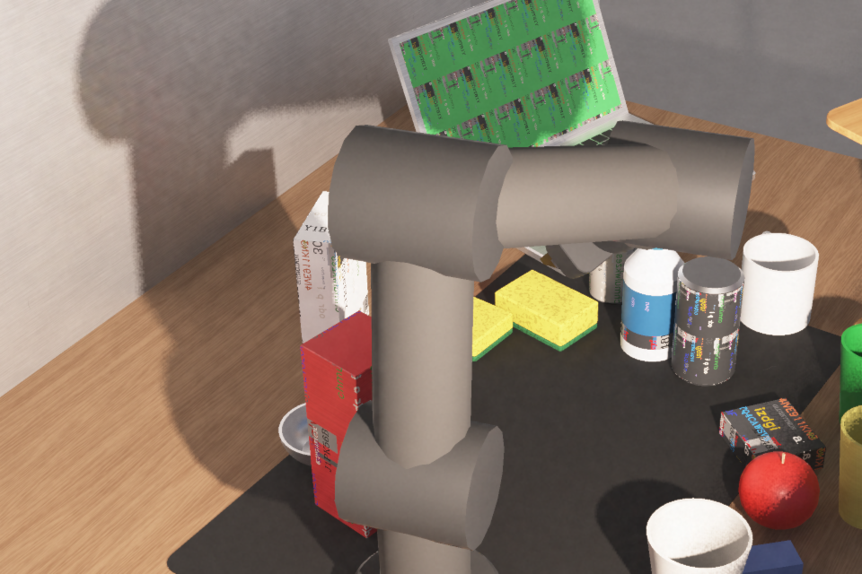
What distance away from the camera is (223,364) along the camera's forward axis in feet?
5.289

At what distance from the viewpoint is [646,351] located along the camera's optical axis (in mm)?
1587

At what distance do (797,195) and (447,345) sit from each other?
0.892 metres

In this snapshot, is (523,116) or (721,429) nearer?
(721,429)

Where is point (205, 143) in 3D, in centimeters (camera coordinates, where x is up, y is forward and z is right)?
(16.7, 174.7, -26.2)

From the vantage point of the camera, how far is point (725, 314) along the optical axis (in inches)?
59.16

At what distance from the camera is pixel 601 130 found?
2.000 metres

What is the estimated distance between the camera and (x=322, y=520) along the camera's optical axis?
140.3 centimetres

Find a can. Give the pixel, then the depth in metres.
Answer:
(707,320), 1.506 metres

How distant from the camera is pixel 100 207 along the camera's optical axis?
5.327 feet

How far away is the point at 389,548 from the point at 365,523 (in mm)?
36

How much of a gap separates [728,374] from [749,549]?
13.63 inches

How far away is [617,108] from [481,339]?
56.1 centimetres

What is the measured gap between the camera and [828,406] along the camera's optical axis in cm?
152.4

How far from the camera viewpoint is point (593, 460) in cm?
146.4

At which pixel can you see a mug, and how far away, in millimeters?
[778, 291], 1596 millimeters

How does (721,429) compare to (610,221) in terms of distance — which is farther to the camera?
(721,429)

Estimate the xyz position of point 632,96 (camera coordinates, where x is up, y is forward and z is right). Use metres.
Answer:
(0.518, 4.089, 0.547)

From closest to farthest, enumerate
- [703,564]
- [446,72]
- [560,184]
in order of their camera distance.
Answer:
[560,184], [703,564], [446,72]
